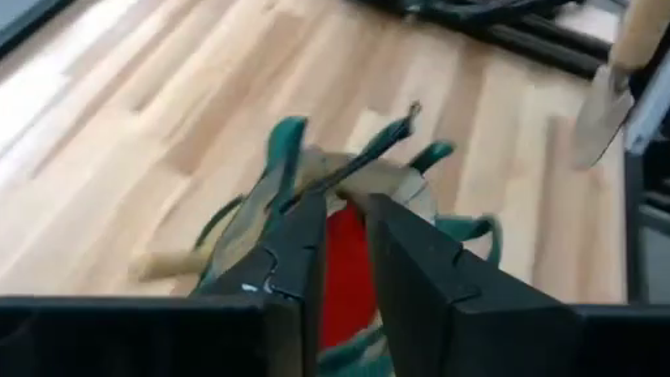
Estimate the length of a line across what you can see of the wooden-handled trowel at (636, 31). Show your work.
Physical size ≈ 1.7 cm
Opposite edges: (622, 25), (658, 42)
Size in the image = √((658 - 622)² + (42 - 25)²) = 40 px
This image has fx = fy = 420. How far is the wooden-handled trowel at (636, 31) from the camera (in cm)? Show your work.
Distance from the camera = focal length × physical size / size in the image = 420 × 1.7 / 40 = 17.9 cm
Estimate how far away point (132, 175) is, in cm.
43.2
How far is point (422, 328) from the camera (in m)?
0.068
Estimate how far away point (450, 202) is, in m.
0.458
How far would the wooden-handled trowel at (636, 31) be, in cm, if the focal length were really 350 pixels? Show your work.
Distance from the camera = focal length × physical size / size in the image = 350 × 1.7 / 40 = 14.9 cm
